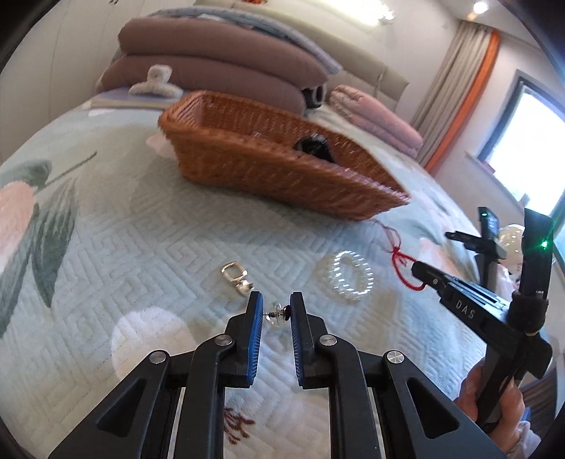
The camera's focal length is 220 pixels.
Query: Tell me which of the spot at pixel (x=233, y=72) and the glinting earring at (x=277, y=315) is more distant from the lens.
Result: the spot at pixel (x=233, y=72)
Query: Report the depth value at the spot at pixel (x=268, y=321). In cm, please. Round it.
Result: 14 centimeters
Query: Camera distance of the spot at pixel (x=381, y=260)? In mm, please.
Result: 230 millimeters
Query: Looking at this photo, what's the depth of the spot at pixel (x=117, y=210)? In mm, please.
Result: 144 millimeters
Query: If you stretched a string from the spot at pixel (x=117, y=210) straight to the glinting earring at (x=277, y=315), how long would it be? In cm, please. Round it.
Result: 15 centimeters
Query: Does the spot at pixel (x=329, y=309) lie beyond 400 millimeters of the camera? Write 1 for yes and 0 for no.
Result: 0
